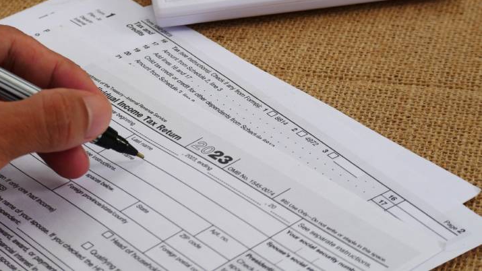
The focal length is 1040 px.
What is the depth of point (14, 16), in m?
0.53
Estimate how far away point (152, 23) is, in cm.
52.4
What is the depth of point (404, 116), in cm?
46.5
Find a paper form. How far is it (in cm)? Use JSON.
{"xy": [307, 112], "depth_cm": 46.6}
